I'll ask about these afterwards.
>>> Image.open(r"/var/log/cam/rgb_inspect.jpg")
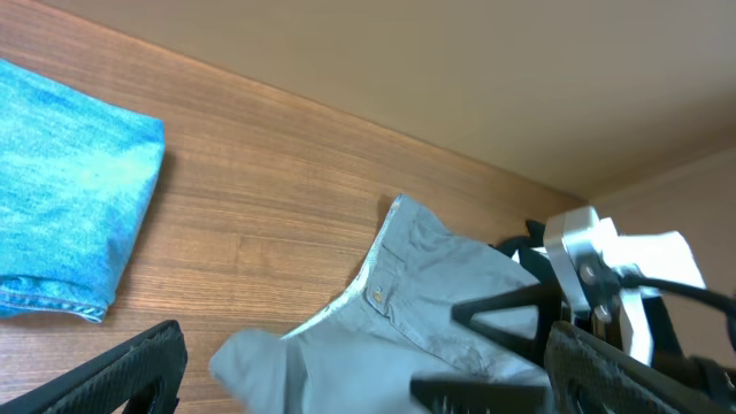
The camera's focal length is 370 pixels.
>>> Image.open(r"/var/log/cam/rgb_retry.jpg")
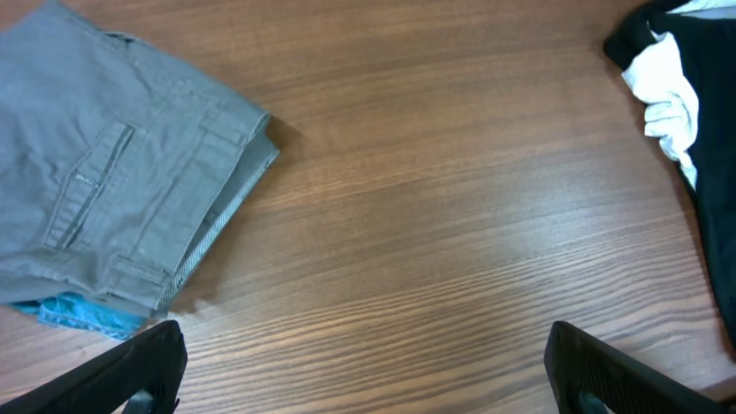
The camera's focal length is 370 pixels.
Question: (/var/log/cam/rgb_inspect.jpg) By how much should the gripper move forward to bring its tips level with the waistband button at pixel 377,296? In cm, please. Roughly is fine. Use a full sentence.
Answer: The approach depth from the fingertips to the waistband button at pixel 377,296 is about 34 cm.

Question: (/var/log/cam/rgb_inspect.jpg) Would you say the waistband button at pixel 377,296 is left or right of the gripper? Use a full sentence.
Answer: The waistband button at pixel 377,296 lies to the gripper's right.

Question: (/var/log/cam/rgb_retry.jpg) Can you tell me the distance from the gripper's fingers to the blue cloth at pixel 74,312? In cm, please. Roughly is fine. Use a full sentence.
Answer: The distance separating the blue cloth at pixel 74,312 from the fingertips is 36 cm.

